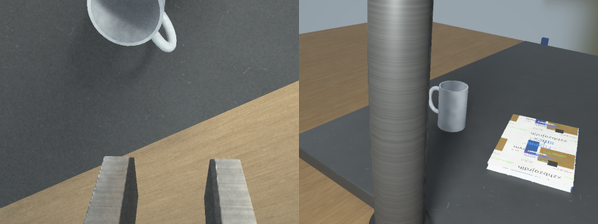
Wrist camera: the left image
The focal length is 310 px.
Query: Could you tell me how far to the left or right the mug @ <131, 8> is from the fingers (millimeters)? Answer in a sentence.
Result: The lateral shift required before the jaws line up with the mug @ <131, 8> is 50 millimeters to the left.
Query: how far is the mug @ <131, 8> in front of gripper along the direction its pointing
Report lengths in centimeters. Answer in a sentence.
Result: The fingertips would draw even with the mug @ <131, 8> after a forward move of 27 centimeters.
